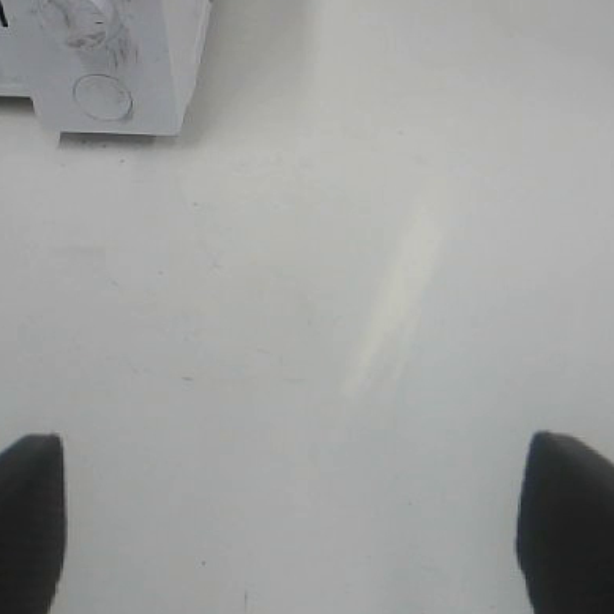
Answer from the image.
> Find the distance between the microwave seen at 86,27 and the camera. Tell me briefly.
It's about 44.0 cm away.
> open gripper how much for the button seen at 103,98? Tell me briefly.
I'd put it at 3.6 cm.
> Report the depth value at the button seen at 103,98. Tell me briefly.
Around 49.5 cm.
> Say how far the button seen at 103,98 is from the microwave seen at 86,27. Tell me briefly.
Straight line: 6.1 cm.
